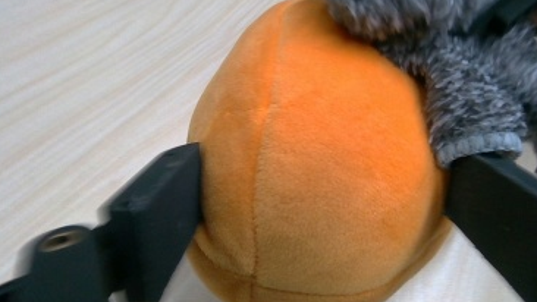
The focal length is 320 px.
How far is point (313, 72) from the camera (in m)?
0.084
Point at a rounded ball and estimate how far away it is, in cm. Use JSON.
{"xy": [314, 176], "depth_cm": 7.6}
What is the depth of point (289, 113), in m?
0.079
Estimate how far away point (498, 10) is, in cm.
10.0
